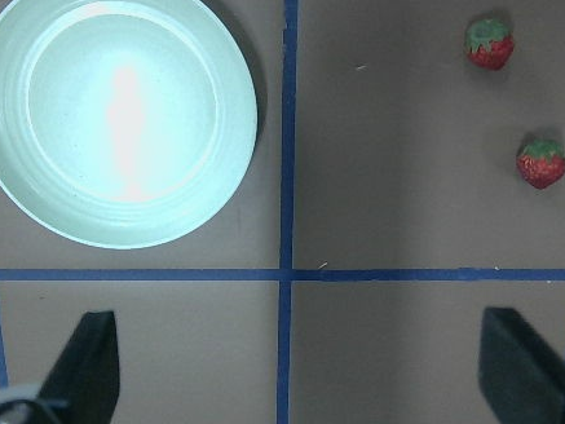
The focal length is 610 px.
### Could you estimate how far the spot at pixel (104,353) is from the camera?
Estimated at 0.13 metres.

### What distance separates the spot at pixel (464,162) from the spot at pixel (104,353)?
Just about 0.38 metres.

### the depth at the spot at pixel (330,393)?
0.53 metres from the camera.

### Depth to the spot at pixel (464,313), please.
The spot at pixel (464,313) sits about 0.51 metres away.

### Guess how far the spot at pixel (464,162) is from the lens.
It's 0.46 metres away.

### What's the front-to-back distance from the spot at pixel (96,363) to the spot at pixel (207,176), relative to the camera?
by 0.32 metres

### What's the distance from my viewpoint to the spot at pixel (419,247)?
Its depth is about 0.48 metres.

